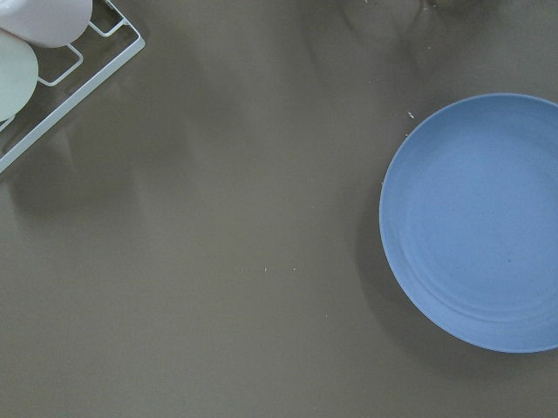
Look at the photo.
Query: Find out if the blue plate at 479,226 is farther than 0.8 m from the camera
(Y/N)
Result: N.
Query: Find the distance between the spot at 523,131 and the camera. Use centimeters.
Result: 37.6 cm.
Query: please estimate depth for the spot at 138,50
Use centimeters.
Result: 40.9 cm.
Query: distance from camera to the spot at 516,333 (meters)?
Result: 0.353 m.
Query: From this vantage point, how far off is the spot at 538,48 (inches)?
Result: 15.6 in.
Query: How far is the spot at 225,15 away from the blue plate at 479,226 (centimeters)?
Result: 32.3 cm.
